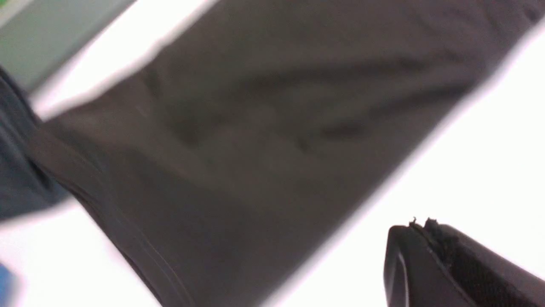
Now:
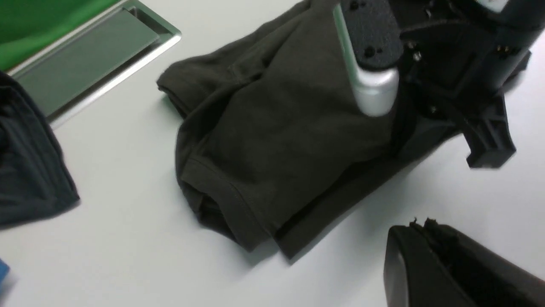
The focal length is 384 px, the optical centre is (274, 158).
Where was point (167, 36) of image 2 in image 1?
out of view
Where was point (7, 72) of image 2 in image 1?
out of view
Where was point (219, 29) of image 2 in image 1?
out of view
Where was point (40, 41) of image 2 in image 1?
out of view
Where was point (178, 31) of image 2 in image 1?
out of view
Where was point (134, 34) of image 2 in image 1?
out of view
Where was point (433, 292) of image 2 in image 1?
on the gripper
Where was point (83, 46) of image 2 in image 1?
out of view
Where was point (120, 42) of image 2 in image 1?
out of view
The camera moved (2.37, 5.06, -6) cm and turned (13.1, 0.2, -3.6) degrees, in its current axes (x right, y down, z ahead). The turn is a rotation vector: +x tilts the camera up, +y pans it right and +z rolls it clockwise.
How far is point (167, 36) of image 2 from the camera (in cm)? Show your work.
Match in image 1: out of view, so can't triangulate
Depth ≈ 47.3 cm
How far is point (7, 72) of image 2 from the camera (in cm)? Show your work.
Match in image 1: out of view, so can't triangulate
Depth ≈ 47.0 cm
